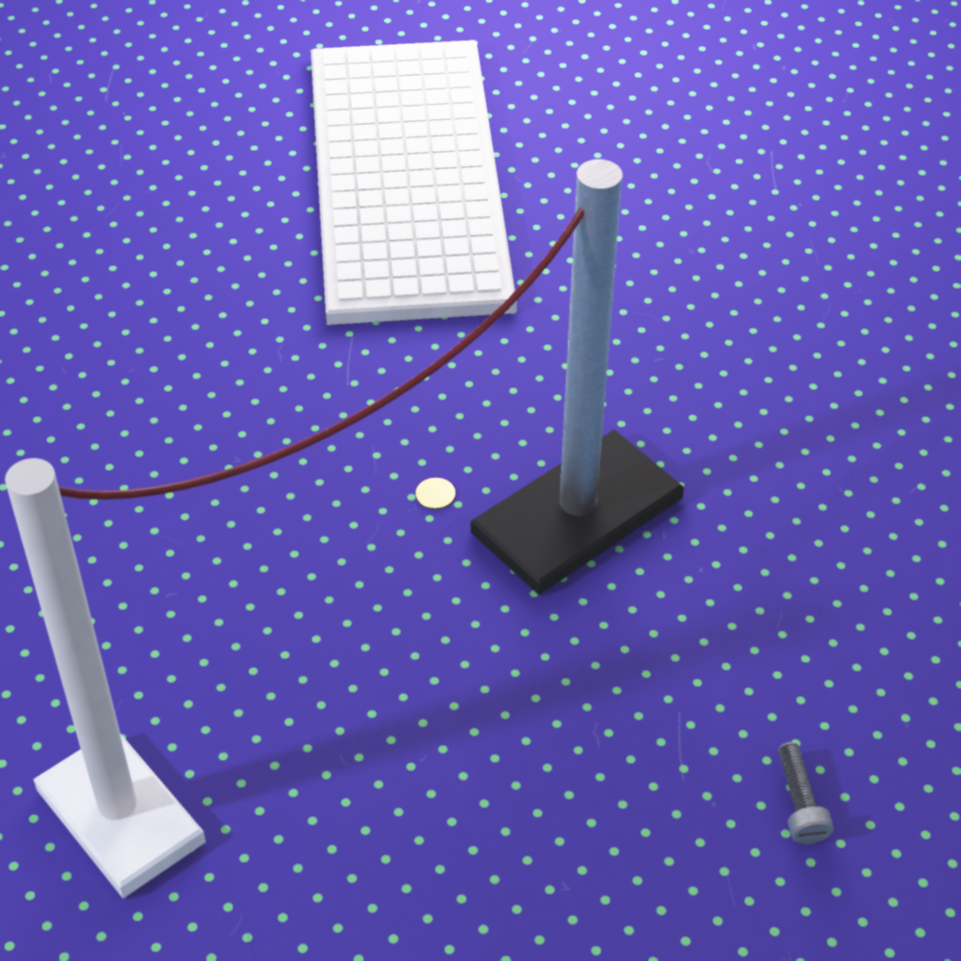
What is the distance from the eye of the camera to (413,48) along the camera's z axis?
1463 mm

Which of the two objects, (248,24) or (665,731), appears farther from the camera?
(248,24)

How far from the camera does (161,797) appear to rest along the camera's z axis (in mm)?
1016

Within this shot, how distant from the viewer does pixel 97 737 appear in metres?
0.95

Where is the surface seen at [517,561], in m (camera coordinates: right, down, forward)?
(0.022, 0.049, 1.127)

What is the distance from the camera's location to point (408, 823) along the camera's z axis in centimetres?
102.3

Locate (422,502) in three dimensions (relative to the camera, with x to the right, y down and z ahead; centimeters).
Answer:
(-3.6, 1.4, 117.3)

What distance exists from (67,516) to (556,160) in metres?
0.47

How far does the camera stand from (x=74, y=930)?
0.98 m

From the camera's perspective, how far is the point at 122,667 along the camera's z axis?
3.579 ft

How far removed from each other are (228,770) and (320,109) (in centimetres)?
57.9

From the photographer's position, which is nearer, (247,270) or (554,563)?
(554,563)

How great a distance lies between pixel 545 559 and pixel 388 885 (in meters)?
0.23

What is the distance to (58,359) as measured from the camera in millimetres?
1258

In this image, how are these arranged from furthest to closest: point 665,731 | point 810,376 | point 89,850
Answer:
point 810,376
point 665,731
point 89,850

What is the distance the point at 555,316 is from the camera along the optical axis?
50.70 inches

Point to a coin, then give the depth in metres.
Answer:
(435,493), 1.178 metres

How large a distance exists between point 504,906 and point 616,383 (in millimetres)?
394
